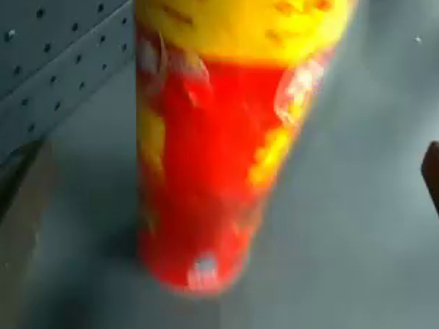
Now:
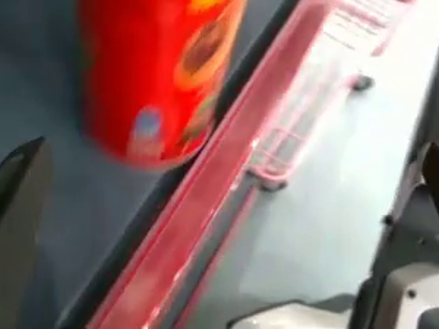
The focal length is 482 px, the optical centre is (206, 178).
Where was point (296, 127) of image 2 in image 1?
hidden
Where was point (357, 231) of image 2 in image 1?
out of view
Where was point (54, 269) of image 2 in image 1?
out of view
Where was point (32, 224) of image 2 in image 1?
on the gripper
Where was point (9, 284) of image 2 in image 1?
on the gripper
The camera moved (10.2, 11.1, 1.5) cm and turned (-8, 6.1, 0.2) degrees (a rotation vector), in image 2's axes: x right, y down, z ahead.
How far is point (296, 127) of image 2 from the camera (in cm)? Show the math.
In image 1: hidden, so can't triangulate
Depth by eye: about 135.5 cm
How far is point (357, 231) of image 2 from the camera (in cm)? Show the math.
In image 1: out of view, so can't triangulate
Depth by eye: about 130.6 cm
